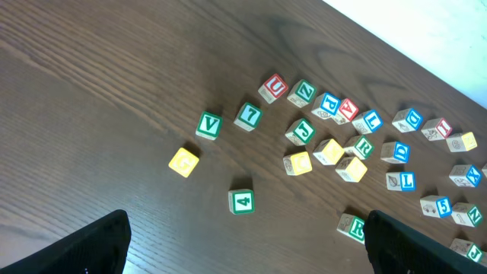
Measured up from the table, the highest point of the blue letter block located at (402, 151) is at 3.1 centimetres.
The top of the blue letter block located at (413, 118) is 3.1 centimetres above the table.
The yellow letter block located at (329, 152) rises 3.1 centimetres from the table.
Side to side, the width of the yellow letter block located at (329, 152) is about 4.1 centimetres.
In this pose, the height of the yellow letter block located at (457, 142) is 3.0 centimetres.
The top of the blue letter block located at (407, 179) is 3.1 centimetres above the table.
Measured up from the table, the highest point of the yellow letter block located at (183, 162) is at 3.1 centimetres.
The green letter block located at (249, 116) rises 3.1 centimetres from the table.
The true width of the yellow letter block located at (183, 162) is 3.0 centimetres.
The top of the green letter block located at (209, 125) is 3.1 centimetres above the table.
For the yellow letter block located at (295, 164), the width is 3.9 centimetres.
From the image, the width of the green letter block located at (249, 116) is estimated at 3.2 centimetres.
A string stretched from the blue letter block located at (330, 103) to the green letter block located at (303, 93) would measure 4.9 centimetres.
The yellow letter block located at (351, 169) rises 3.1 centimetres from the table.
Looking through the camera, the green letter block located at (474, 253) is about 42.8 centimetres away.
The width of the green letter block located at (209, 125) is 3.2 centimetres.
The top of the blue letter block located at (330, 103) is 3.1 centimetres above the table.
